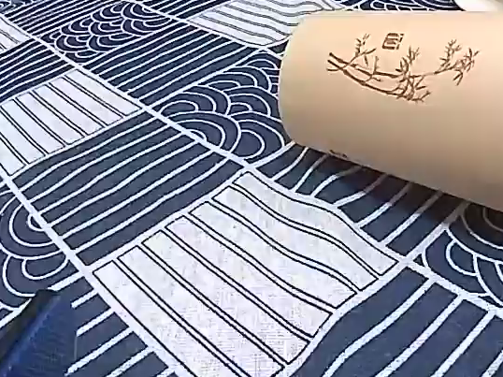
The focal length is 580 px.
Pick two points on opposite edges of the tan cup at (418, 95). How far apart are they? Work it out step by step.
True size ≈ 5.3 cm
Edges: (412, 181), (425, 11)
Size in pixels = √((425 - 412)² + (181 - 11)²) = 170 px
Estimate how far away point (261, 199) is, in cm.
20.3
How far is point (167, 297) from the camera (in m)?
0.167
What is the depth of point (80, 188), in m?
0.214
